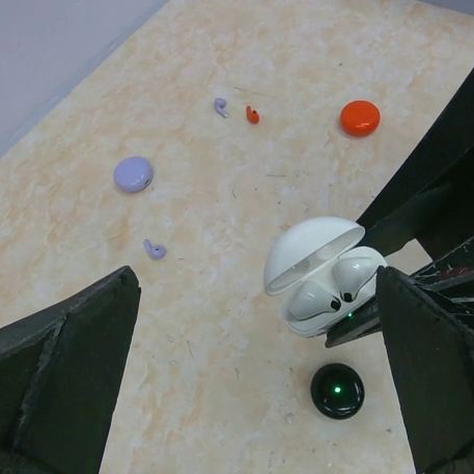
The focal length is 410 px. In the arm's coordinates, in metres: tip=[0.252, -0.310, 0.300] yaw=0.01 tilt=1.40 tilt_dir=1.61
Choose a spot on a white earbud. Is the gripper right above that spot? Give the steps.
White earbud: pixel (310, 302)
Spot straight below the gripper: (263, 291)
Gap right in the picture ≈ 0.018 m
Gap up in the picture ≈ -0.005 m
Picture right, in the arm's axes = (cos(yaw), sin(yaw)) = (cos(0.01), sin(0.01)) = (1.000, 0.010)
Picture up, in the arm's axes = (-sin(yaw), cos(yaw)) = (-0.010, 1.000)
Move = gap right * picture right + gap up * picture up = 0.018 * (1.000, 0.010) + (-0.005) * (-0.010, 1.000) = (0.018, -0.005) m
New position = tip + move = (0.252, -0.310) + (0.018, -0.005) = (0.270, -0.315) m
Length of the move = sqrt(0.018^2 + (-0.005)^2) = 0.019 m
Lined up (within 0.02 m)? 0.019 < 0.02, so yes
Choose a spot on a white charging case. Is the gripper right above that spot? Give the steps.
White charging case: pixel (306, 253)
Spot straight below the gripper: (263, 291)
Gap right in the picture ≈ 0.018 m
Gap up in the picture ≈ 0.010 m
Picture right, in the arm's axes = (cos(yaw), sin(yaw)) = (cos(0.01), sin(0.01)) = (1.000, 0.010)
Picture up, in the arm's axes = (-sin(yaw), cos(yaw)) = (-0.010, 1.000)
Move = gap right * picture right + gap up * picture up = 0.018 * (1.000, 0.010) + 0.010 * (-0.010, 1.000) = (0.018, 0.010) m
New position = tip + move = (0.252, -0.310) + (0.018, 0.010) = (0.270, -0.300) m
Length of the move = sqrt(0.018^2 + 0.010^2) = 0.021 m
Lined up (within 0.02 m)? 0.021 >= 0.02, so no
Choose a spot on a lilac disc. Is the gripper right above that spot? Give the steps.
Lilac disc: pixel (133, 173)
Spot straight below the gripper: (263, 291)
Gap right in the picture ≈ -0.203 m
Gap up in the picture ≈ 0.257 m
Picture right, in the arm's axes = (cos(yaw), sin(yaw)) = (cos(0.01), sin(0.01)) = (1.000, 0.010)
Picture up, in the arm's axes = (-sin(yaw), cos(yaw)) = (-0.010, 1.000)
Move = gap right * picture right + gap up * picture up = -0.203 * (1.000, 0.010) + 0.257 * (-0.010, 1.000) = (-0.206, 0.255) m
New position = tip + move = (0.252, -0.310) + (-0.206, 0.255) = (0.046, -0.055) m
Length of the move = sqrt((-0.206)^2 + 0.255^2) = 0.328 m
Lined up (within 0.02 m)? 0.328 >= 0.02, so no
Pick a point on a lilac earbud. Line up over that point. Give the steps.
Lilac earbud: pixel (157, 251)
Spot straight below the gripper: (263, 291)
Gap right in the picture ≈ -0.164 m
Gap up in the picture ≈ 0.152 m
Picture right, in the arm's axes = (cos(yaw), sin(yaw)) = (cos(0.01), sin(0.01)) = (1.000, 0.010)
Picture up, in the arm's axes = (-sin(yaw), cos(yaw)) = (-0.010, 1.000)
Move = gap right * picture right + gap up * picture up = -0.164 * (1.000, 0.010) + 0.152 * (-0.010, 1.000) = (-0.166, 0.150) m
New position = tip + move = (0.252, -0.310) + (-0.166, 0.150) = (0.086, -0.160) m
Length of the move = sqrt((-0.166)^2 + 0.150^2) = 0.224 m
Lined up already (within 0.02 m)? 0.224 >= 0.02, so no
